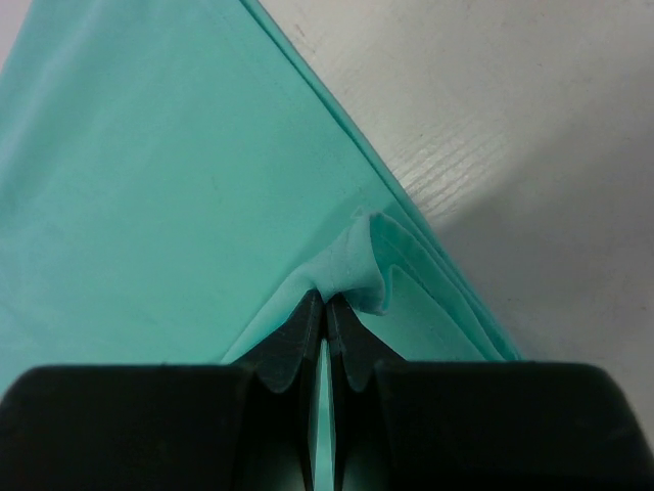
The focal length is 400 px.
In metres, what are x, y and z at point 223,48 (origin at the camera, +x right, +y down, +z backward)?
(-0.046, -0.089, -0.183)

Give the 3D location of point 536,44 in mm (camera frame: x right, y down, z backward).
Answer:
(71, -67, -134)

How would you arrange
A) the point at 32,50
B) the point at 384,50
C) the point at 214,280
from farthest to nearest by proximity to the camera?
the point at 32,50 > the point at 214,280 > the point at 384,50

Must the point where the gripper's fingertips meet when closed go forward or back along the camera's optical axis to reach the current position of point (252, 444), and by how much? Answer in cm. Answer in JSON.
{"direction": "back", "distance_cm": 10.4}

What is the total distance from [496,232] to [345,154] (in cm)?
6.6

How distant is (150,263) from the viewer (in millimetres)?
225

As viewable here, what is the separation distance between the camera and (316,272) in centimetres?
15.8

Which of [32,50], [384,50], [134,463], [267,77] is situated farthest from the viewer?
[32,50]

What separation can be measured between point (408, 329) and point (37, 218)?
0.813 feet

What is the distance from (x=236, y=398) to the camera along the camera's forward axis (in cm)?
3.8

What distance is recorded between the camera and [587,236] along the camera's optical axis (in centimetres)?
13.7

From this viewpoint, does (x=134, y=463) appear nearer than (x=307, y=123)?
Yes

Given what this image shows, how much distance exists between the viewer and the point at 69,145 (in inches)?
9.28

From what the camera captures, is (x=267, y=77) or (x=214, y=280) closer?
(x=267, y=77)

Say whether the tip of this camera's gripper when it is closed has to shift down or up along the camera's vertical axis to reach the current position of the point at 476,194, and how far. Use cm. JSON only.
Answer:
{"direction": "up", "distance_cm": 3.7}

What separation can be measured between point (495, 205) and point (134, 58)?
0.19 meters

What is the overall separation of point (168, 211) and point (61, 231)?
93 millimetres

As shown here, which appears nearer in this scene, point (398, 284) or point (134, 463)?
point (134, 463)

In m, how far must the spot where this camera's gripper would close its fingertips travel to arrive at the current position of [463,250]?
0.06

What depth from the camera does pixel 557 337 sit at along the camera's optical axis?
147 millimetres

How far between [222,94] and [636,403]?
207mm

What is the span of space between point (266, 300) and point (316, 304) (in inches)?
2.78

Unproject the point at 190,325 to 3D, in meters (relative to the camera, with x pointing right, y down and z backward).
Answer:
(-0.074, 0.045, -0.221)

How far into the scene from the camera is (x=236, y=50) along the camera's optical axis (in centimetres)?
18.0

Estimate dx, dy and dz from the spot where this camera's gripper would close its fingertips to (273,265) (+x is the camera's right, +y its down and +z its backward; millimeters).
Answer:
(-21, -9, -42)

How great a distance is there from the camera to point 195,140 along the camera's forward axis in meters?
0.20

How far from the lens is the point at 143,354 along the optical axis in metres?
0.24
